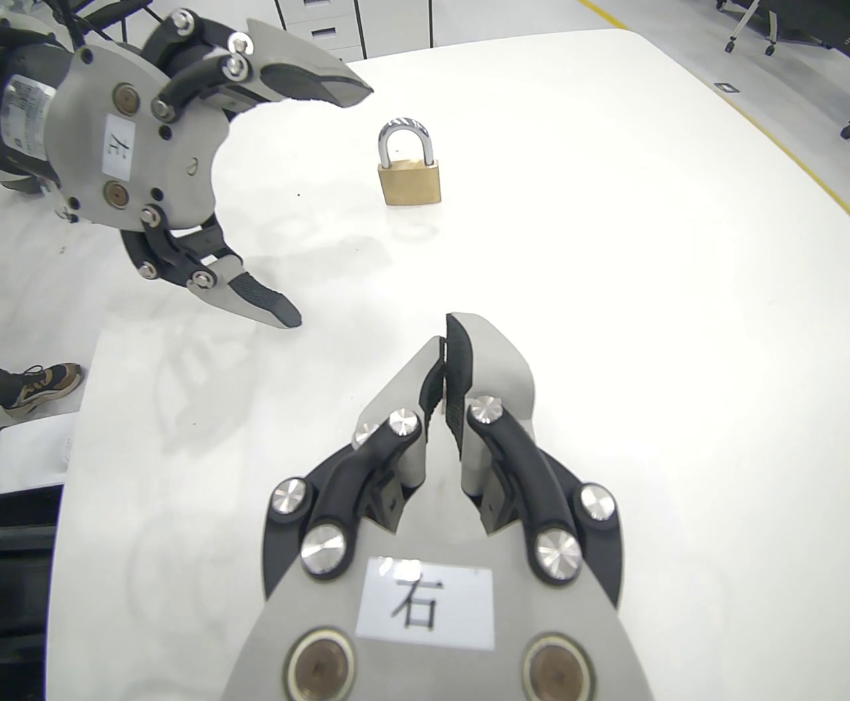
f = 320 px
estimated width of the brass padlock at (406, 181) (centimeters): 3.9
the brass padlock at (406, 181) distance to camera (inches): 9.3
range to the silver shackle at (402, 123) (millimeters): 202
